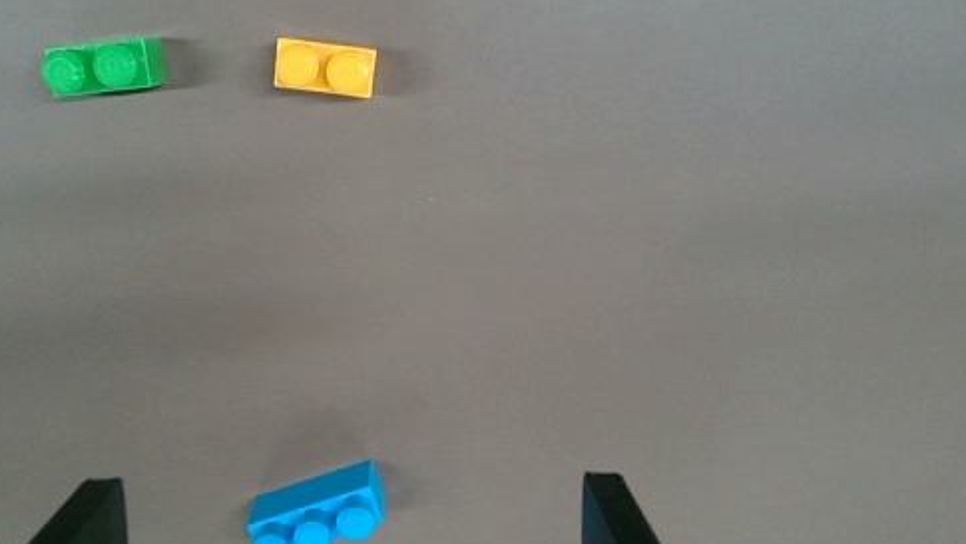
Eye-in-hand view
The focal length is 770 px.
<question>If the aim is to nudge the block at pixel <305, 517> so it ends up nearer the green brick at pixel <110, 64>, should the gripper contact the block at pixel <305, 517> on its right or left side from the camera's perspective?</question>
<answer>right</answer>
<question>Counting sideways only, which of the block at pixel <305, 517> or the green brick at pixel <110, 64> sits farther from the left side of the frame?</question>
<answer>the block</answer>
